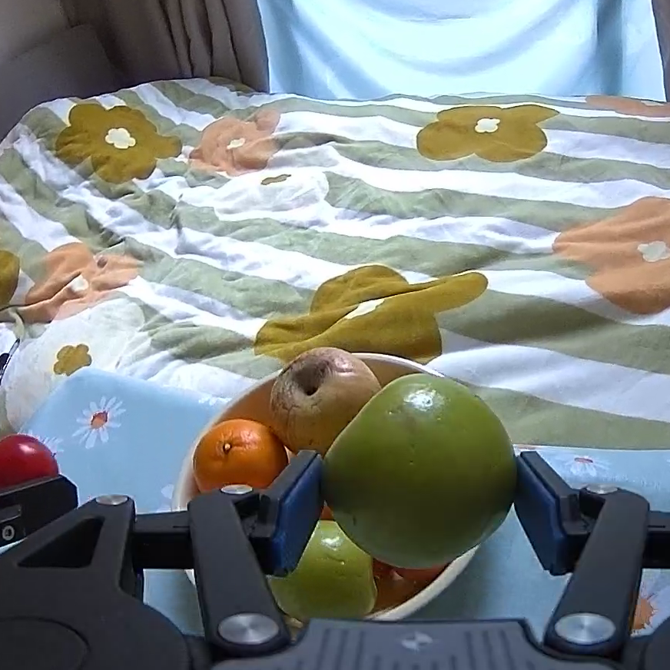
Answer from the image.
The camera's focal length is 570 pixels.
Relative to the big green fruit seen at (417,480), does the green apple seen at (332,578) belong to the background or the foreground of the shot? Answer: the background
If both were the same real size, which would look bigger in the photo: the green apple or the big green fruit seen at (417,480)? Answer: the big green fruit
